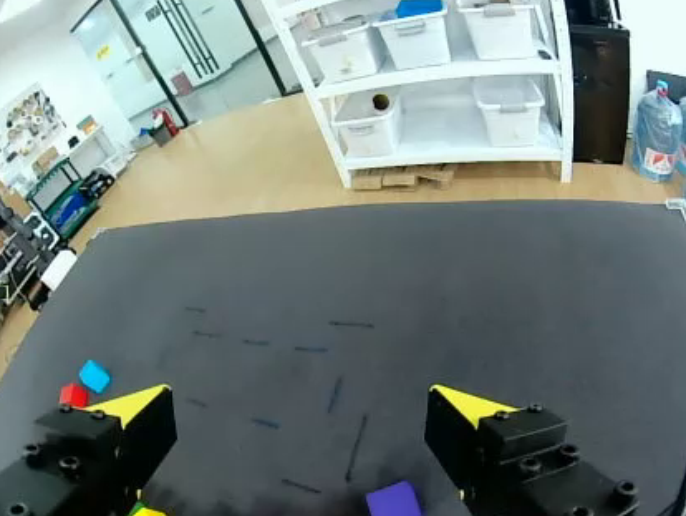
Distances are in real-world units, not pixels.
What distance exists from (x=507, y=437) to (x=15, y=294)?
394.2 centimetres

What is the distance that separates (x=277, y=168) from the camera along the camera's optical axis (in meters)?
2.221

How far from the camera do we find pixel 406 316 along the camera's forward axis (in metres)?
0.327

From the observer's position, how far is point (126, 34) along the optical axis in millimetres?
2964

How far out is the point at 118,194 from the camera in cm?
319.7

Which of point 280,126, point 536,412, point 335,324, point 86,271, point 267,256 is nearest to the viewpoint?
point 536,412

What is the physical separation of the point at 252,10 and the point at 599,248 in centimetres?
347.3

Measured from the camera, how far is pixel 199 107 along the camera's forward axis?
12.622 ft

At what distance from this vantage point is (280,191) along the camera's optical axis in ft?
6.568

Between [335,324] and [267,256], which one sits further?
[267,256]

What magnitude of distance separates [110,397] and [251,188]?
192.2 centimetres

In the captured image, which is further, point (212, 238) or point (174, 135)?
point (174, 135)

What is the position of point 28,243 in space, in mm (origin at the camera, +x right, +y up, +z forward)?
(-2469, 147, 1945)

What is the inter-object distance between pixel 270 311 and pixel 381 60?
4.355ft

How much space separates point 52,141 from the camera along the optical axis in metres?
3.075

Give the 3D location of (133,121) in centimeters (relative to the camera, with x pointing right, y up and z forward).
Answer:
(-290.3, 196.3, 403.4)

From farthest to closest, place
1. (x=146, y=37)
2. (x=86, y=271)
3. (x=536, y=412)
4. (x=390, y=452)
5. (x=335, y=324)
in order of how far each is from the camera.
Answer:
(x=146, y=37) → (x=86, y=271) → (x=335, y=324) → (x=390, y=452) → (x=536, y=412)

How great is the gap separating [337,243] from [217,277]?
173mm

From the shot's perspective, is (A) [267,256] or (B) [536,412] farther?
(A) [267,256]

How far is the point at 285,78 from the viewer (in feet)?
11.016

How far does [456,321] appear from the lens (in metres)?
0.305

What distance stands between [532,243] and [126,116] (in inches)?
206.57

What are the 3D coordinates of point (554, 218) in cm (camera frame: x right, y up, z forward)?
(24.0, 4.6, 34.4)
